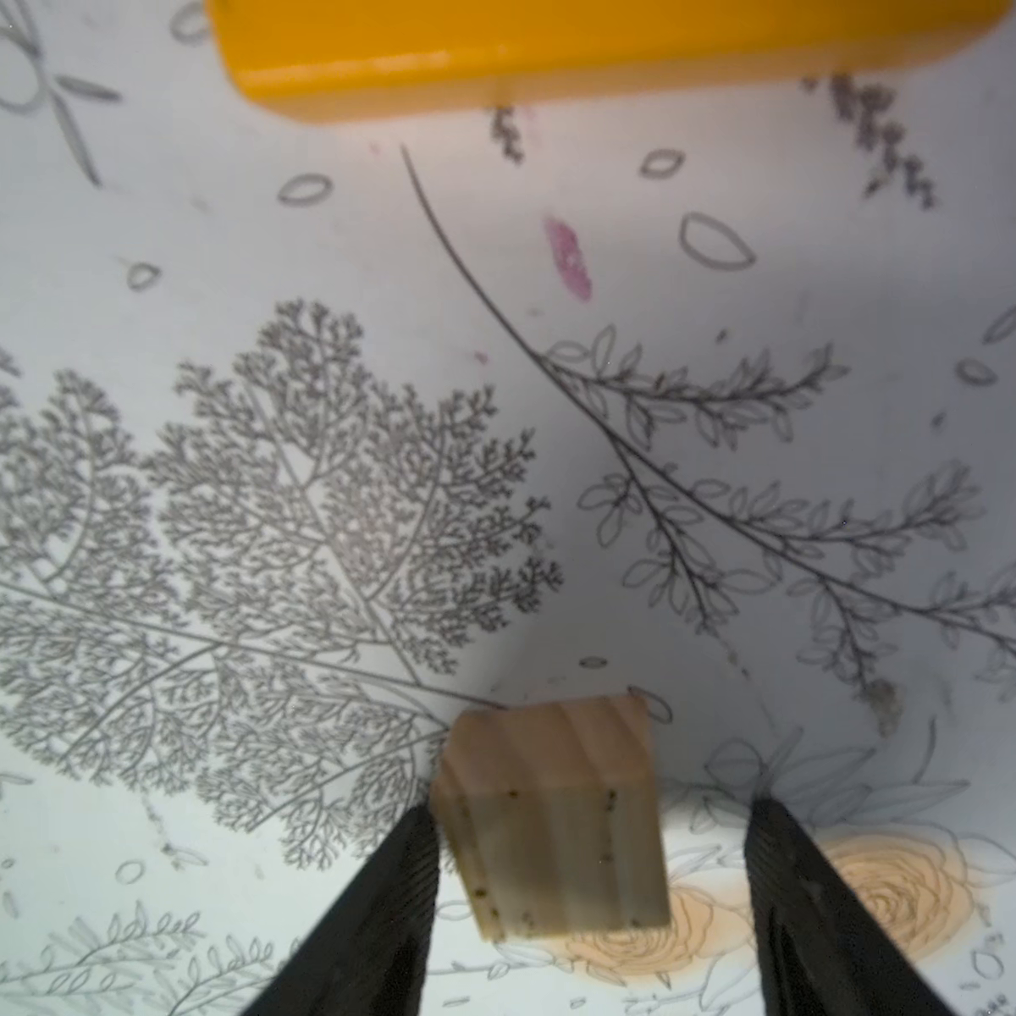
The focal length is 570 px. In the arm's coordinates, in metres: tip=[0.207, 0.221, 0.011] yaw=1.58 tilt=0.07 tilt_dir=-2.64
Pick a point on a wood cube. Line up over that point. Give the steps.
Wood cube: at (545, 773)
Where the gripper would land: (589, 836)
Gap right in the image ≈ -0.007 m
Gap up in the image ≈ 0.022 m
Image right, in the arm's axes = (cos(yaw), sin(yaw)) = (cos(1.58), sin(1.58)) = (-0.009, 1.000)
Image up, in the arm's axes = (-sin(yaw), cos(yaw)) = (-1.000, -0.009)
Move = gap right · image right + gap up · image up = -0.007 · (-0.009, 1.000) + 0.022 · (-1.000, -0.009) = (-0.022, -0.007) m
Target = tip + move = (0.207, 0.221) + (-0.022, -0.007) = (0.185, 0.214) m
Distance to move = √((-0.022)² + (-0.007)²) = 0.023 m
Lined up to begin with (within 0.02 m)? 0.023 ≥ 0.02, so no
